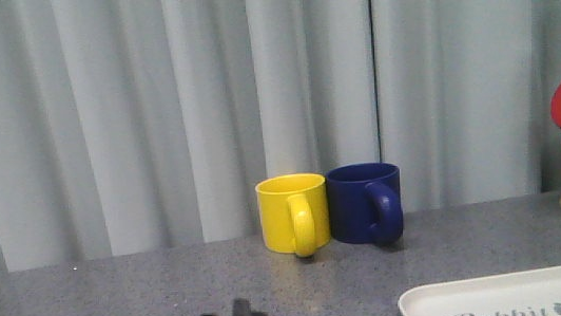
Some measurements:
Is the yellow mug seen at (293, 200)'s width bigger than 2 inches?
Yes
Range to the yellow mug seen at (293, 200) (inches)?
Approx. 24.1 inches
